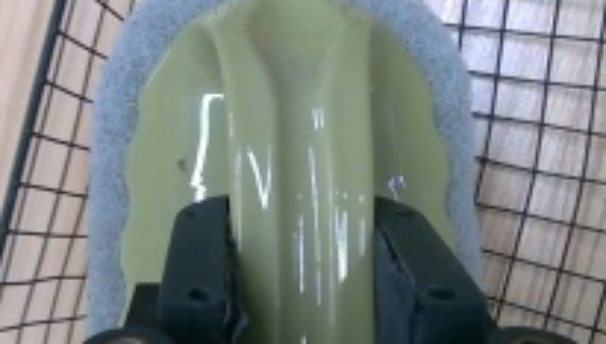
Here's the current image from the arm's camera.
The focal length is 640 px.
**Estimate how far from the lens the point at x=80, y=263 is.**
230 mm

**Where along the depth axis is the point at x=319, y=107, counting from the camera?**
93 mm

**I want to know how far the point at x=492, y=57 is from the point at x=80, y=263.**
158 mm

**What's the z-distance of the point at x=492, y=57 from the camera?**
199 mm

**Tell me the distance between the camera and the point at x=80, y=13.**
246 mm

